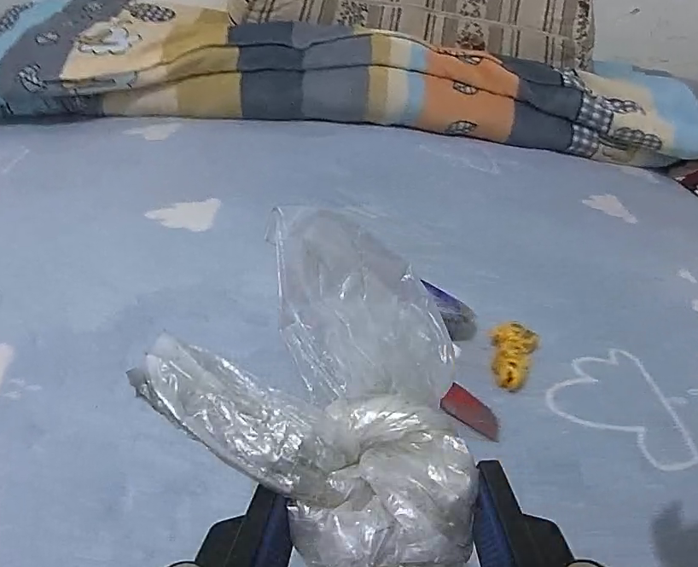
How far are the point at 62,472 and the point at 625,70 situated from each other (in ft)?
4.204

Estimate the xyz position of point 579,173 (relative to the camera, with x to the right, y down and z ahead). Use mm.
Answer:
(388, -196, 819)

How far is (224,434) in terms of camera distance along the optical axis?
0.332ft

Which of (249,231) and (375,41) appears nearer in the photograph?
(249,231)

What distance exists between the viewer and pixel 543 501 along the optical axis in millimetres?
268

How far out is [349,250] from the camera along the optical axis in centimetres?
16.3

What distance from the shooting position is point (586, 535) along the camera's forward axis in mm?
248

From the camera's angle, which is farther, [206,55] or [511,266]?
[206,55]

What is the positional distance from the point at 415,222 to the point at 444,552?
48.2 cm

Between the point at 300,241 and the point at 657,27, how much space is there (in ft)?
4.682

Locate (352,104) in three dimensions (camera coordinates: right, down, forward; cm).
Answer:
(0.3, -29.6, 83.0)

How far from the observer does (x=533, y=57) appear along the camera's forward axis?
3.172 feet

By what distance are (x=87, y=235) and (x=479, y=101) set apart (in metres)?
0.660

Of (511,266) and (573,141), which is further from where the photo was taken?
(573,141)

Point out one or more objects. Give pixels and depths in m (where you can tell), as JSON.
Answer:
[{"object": "blue bed", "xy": [63, 471], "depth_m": 0.249}, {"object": "knotted clear plastic bag", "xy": [370, 454]}, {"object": "folded quilt", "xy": [353, 79], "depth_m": 0.819}]

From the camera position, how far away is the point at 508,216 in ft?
1.998

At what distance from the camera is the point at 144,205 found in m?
0.534

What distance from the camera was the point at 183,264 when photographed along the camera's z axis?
0.442 meters
